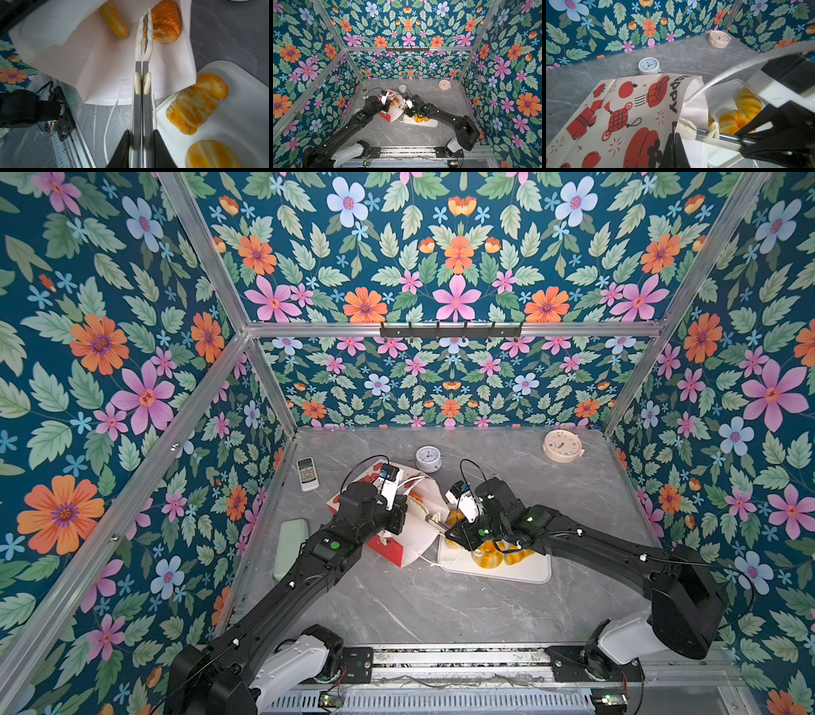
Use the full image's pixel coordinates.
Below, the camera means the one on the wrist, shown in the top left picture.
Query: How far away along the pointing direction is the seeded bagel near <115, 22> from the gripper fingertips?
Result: roughly 20.9 cm
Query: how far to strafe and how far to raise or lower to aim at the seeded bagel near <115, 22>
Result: left by 6.0 cm / up by 10.5 cm
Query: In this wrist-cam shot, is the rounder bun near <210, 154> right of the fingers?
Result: yes
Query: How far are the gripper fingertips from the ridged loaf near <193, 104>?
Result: roughly 11.3 cm
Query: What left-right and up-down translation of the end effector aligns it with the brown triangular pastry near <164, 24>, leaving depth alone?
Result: right by 4.6 cm / up by 9.6 cm
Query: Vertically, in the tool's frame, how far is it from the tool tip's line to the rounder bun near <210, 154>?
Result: down by 7.1 cm
